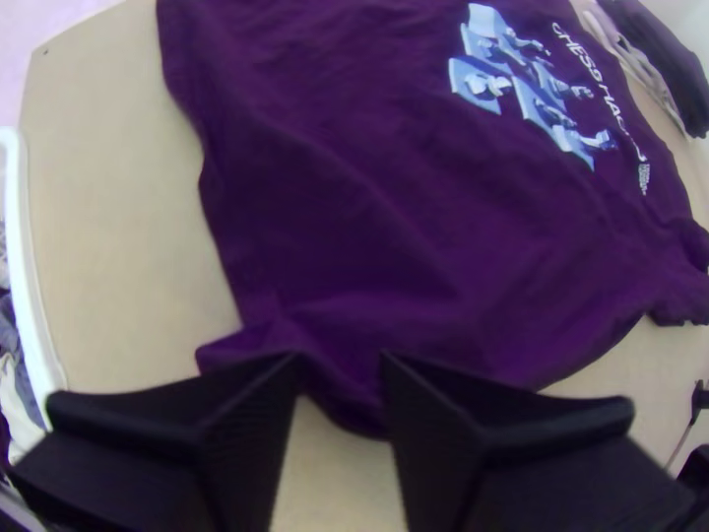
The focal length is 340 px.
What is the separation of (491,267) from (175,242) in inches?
7.78

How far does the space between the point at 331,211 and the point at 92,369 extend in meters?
0.175

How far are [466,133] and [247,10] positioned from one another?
21.3 cm

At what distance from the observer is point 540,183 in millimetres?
237

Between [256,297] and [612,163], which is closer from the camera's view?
[256,297]

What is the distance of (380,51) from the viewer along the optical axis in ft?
0.768

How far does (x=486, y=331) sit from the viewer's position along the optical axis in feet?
0.642

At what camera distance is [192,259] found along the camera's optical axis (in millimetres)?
182

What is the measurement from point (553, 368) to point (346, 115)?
0.229 metres

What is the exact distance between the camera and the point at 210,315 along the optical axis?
177 mm

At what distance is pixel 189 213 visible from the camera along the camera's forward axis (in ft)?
0.616

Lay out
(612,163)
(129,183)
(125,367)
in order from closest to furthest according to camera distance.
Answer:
1. (125,367)
2. (129,183)
3. (612,163)

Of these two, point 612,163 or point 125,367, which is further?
point 612,163

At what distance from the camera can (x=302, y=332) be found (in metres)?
0.177

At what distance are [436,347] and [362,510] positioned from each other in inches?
4.37

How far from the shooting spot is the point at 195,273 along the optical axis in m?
0.180

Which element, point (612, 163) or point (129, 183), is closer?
point (129, 183)

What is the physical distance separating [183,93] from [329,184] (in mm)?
134

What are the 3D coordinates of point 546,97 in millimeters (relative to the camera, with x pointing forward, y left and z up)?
(277, -198, 173)

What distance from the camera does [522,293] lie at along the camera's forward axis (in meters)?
0.210

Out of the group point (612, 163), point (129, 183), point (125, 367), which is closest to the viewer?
point (125, 367)

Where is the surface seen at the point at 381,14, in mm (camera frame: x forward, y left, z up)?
(244, -27, 226)

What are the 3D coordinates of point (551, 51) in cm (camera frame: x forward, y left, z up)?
(31.3, -25.4, 27.2)
